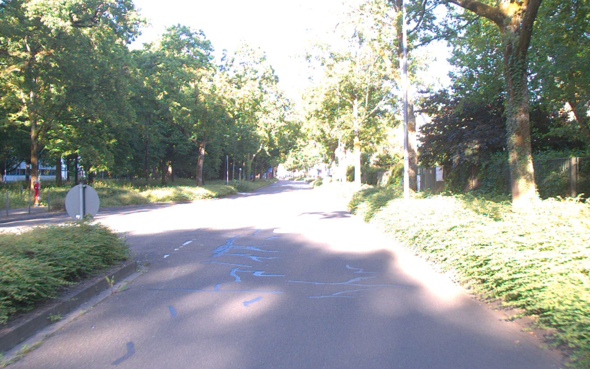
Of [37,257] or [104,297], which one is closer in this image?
[37,257]

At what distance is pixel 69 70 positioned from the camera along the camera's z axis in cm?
2863

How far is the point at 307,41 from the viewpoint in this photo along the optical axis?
40.5 metres

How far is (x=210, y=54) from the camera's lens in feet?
164

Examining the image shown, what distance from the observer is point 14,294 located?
20.0 feet

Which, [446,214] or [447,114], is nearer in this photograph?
[446,214]

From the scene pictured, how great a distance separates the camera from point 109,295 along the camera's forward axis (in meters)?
7.90

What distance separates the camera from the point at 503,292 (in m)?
7.50

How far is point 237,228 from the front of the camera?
1703 cm

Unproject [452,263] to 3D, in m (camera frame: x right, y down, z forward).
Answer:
(2.51, 1.20, 9.90)

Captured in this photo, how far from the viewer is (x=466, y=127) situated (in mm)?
30689

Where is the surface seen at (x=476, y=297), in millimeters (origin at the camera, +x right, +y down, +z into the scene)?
(2306, 1365, 7916)

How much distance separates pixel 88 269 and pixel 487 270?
17.9 feet

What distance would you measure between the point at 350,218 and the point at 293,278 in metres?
12.4

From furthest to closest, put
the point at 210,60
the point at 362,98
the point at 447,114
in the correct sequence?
the point at 210,60, the point at 362,98, the point at 447,114

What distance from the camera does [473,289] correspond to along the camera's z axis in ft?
27.6

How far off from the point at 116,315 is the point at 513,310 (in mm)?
4428

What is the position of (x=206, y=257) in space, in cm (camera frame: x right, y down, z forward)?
(-161, 126, 1135)

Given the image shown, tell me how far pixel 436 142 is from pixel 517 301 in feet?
79.2

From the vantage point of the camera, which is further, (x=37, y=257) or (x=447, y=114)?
(x=447, y=114)

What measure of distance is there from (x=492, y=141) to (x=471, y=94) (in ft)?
8.34

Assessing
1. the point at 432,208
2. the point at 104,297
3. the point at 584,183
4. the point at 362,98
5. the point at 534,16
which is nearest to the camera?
the point at 104,297

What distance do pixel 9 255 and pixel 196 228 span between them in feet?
33.9
